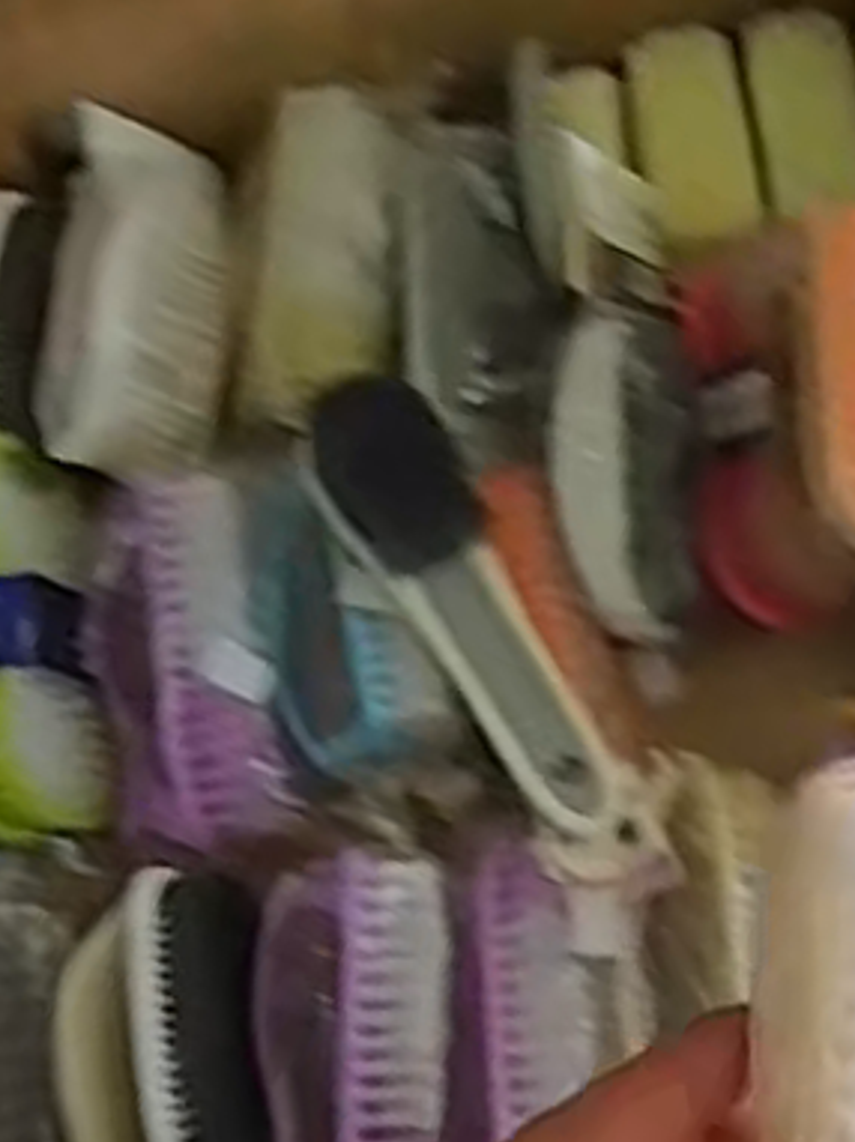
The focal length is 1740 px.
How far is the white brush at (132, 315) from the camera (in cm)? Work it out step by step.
Opposite edges: (163, 133), (113, 479)
True span across the view ≈ 13.6 cm
Span in pixels = √((163 - 113)² + (479 - 133)²) = 350 px
Depth = focal length × true span / span in pixels = 1740 × 13.6 / 350 = 67.6 cm
